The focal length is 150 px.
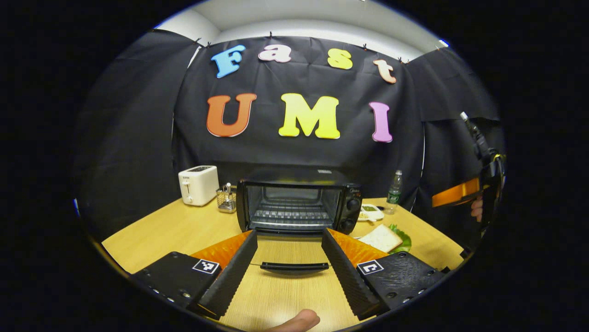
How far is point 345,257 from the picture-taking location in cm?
8.3

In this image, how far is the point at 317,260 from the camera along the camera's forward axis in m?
0.275

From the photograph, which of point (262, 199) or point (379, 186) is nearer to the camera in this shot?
point (262, 199)

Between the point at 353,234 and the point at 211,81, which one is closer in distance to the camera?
the point at 353,234

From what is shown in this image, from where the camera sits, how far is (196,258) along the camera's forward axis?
65 mm

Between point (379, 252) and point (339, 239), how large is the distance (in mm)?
42

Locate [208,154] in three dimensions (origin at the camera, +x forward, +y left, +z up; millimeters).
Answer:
(691, 449, 92)

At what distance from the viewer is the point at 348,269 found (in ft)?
0.226

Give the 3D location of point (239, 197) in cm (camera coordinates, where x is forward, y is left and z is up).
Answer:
(32.4, 12.5, -7.2)

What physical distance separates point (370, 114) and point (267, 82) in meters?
0.617

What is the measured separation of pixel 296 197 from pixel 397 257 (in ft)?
1.627

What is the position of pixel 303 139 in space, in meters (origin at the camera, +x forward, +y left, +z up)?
(0.708, -0.051, 0.169)

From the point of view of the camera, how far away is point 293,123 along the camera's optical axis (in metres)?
0.704

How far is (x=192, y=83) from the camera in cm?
60.1

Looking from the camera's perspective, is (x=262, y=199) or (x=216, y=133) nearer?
(x=262, y=199)

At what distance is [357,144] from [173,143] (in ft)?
3.451

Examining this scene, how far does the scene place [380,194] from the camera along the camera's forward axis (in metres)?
0.760

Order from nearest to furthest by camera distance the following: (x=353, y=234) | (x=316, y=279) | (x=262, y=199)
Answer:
(x=316, y=279), (x=353, y=234), (x=262, y=199)

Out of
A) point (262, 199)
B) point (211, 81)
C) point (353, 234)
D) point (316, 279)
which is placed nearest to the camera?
point (316, 279)

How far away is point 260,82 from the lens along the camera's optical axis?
26.53 inches

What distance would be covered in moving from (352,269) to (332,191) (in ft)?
1.122

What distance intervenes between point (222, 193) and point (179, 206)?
0.217 m

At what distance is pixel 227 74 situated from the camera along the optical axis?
2.122ft
